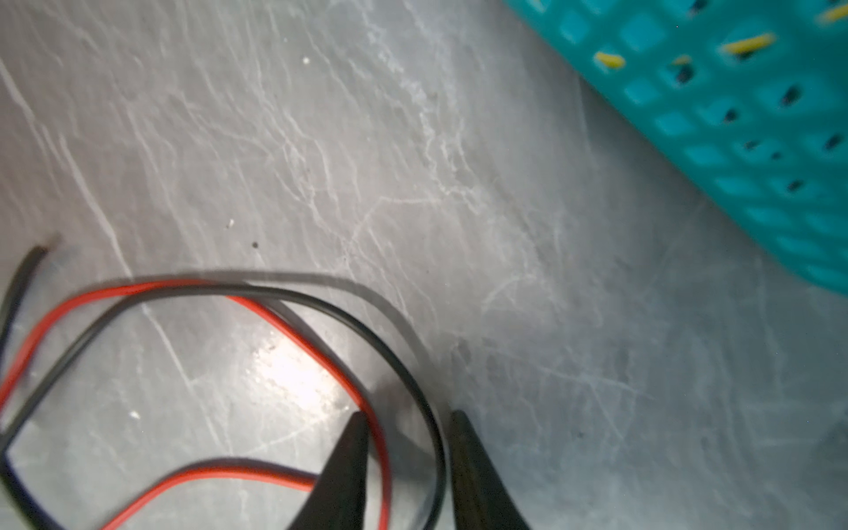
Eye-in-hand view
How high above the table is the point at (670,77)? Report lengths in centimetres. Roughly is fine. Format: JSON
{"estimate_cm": 3}

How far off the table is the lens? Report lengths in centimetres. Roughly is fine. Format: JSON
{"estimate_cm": 10}

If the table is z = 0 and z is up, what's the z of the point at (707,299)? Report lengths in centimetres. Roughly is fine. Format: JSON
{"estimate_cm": 0}

